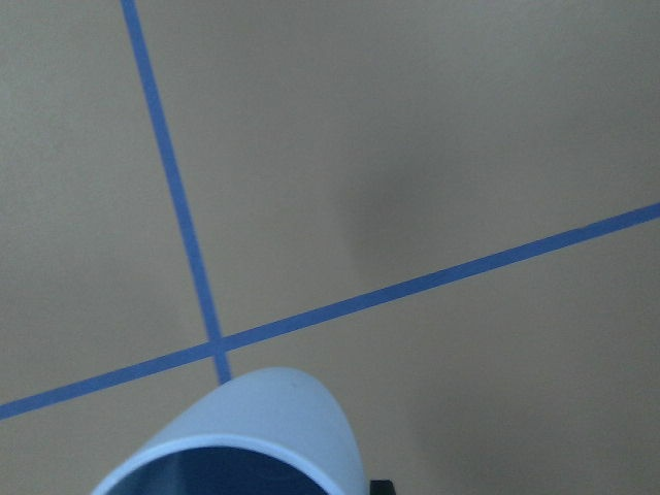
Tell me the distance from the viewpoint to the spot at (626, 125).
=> Its depth is about 34 centimeters.
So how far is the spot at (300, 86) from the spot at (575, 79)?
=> Approximately 20 centimeters.
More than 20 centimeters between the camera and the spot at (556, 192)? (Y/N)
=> Y
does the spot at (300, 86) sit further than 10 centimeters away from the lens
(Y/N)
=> Y
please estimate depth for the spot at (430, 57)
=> Roughly 35 centimeters.
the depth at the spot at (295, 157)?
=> Around 34 centimeters.
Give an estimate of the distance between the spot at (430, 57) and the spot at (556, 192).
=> Straight line: 13 centimeters.
